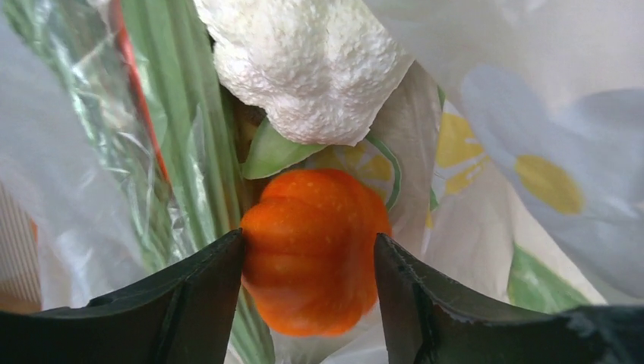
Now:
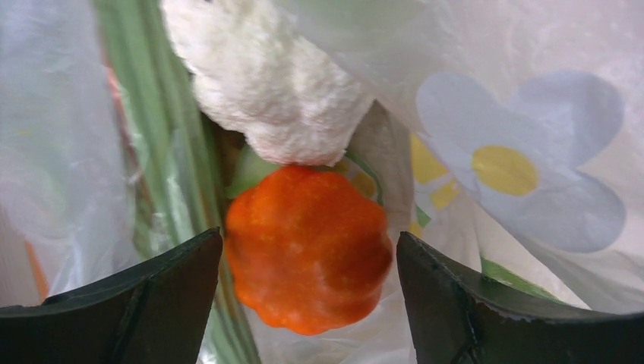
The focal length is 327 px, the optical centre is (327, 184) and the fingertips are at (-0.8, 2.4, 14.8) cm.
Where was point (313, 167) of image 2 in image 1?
[334, 147]
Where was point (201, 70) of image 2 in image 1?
[226, 36]
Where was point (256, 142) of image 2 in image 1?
[277, 118]
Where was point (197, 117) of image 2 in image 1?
[217, 90]
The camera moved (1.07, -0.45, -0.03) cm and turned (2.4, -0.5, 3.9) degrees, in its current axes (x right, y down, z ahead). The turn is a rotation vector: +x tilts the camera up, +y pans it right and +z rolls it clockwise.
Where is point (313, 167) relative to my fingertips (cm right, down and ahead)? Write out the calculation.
In image 1: (334, 147)
Lens distortion: small
Without the rotation = (334, 147) rotated by (-2.4, 0.5, -3.9) degrees = (335, 160)
Parallax in x = 335 - 313 = 22 px
Pixels from centre = 335 - 327 = 8 px
Depth = (focal length * move right - pixels from centre * move ahead) / parallax = (327 * 1.07 - 8 * (-0.03)) / 22 = (349.89 - (-0.24)) / 22 = 350.13 / 22 = 15.9 cm
Right of the camera = (x - centre x) * depth / focal length = (313 - 327) * 15.9 / 327 = -0.7 cm
Down from the camera = (y - centre y) * depth / focal length = (167 - 184) * 15.9 / 327 = -0.8 cm
From the fingertips = (right, down, depth) - fingertips = (-0.7, -0.8, 15.9) - (-0.8, 2.4, 14.8) = (0.1, -3.2, 1.1) cm
Between the fingers? no
